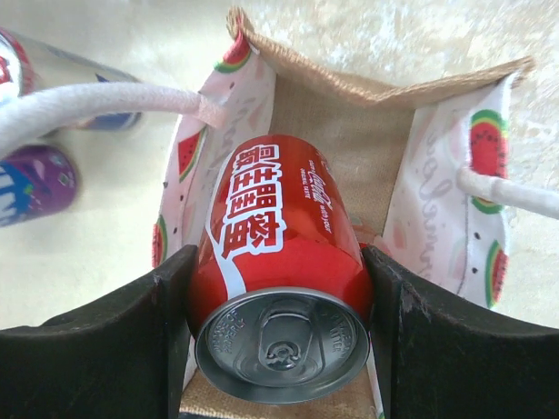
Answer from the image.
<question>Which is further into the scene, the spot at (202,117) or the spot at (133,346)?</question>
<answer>the spot at (202,117)</answer>
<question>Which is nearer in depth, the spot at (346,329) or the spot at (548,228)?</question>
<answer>the spot at (346,329)</answer>
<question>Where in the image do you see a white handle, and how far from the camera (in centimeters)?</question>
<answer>(89,105), 10.9 cm</answer>
